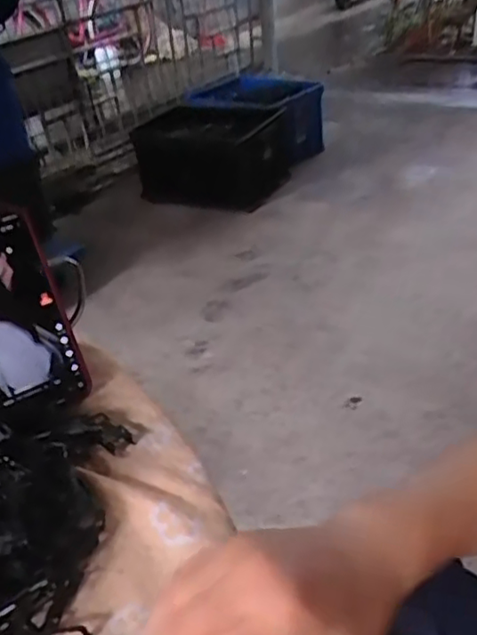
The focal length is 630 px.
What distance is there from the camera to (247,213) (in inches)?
89.82

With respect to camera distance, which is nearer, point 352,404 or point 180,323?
point 352,404

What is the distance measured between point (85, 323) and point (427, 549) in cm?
138.7

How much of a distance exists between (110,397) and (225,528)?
0.16 meters

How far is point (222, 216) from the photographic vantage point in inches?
90.55

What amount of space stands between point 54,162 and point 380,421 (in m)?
1.29

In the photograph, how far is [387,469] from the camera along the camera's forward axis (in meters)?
1.44

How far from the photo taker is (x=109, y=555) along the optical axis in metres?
0.38

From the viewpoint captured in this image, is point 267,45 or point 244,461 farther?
point 267,45

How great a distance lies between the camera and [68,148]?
202.2 cm

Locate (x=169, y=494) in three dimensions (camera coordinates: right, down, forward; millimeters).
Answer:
(-46, 118, 410)

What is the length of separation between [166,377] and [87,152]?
2.825 feet

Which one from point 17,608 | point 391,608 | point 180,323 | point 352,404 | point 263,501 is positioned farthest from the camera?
point 180,323

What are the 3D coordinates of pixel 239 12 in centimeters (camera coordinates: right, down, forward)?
(0.2, -74.6, 160.8)

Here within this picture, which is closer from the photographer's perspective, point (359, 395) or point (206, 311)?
point (359, 395)

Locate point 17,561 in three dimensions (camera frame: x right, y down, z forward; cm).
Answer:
(-12.4, 13.8, 34.3)

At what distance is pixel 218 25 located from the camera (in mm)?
1737

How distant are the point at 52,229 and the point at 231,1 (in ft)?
2.50

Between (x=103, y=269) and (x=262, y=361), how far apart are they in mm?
643

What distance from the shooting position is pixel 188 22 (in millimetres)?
1784

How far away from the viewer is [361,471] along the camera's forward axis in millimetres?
1431

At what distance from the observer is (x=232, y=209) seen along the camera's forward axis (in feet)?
7.49

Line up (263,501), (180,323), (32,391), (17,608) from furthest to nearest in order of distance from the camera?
(180,323) → (263,501) → (32,391) → (17,608)
